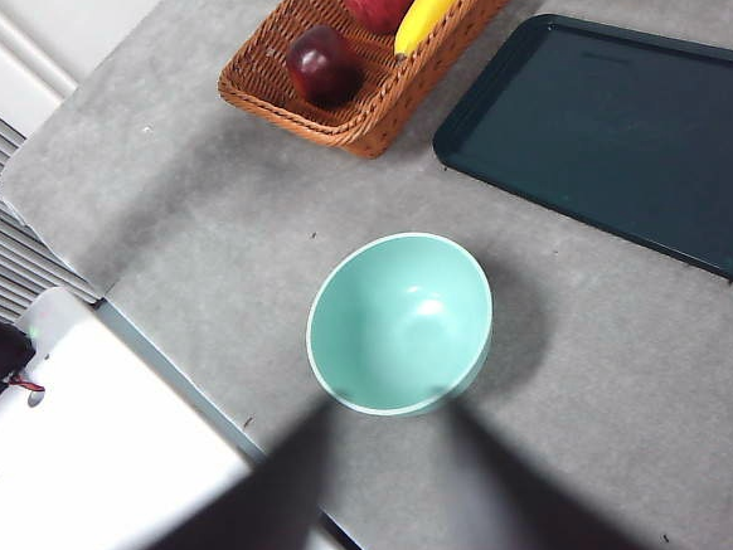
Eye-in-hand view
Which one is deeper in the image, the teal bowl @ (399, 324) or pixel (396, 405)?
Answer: The teal bowl @ (399, 324).
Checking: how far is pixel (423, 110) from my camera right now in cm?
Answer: 49.0 centimeters.
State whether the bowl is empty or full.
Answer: Empty.
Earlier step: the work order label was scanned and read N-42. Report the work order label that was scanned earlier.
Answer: The scanned work order label was N-42.
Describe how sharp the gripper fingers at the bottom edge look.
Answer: Dark and blurry, out of focus.
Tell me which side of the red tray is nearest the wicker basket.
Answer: The tray is dark green-blue, not red; its left side.
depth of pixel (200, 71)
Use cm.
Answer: 65.8 centimeters.
